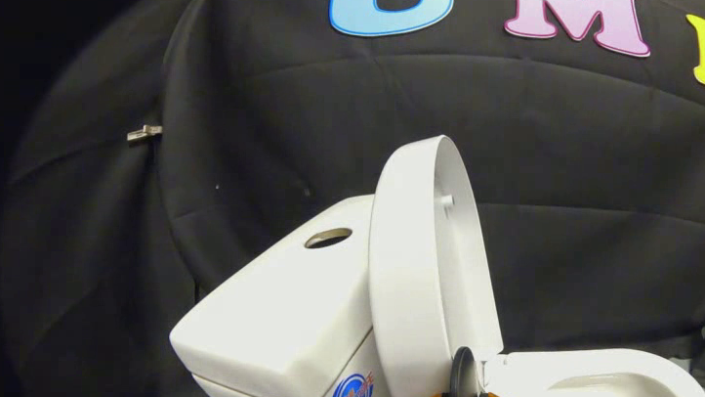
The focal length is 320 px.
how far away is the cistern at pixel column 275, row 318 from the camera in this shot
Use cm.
20.9cm.
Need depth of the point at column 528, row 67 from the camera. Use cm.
56.5cm.
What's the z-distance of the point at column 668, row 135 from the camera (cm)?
47.7cm.
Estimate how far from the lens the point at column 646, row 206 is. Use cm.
53.3cm.
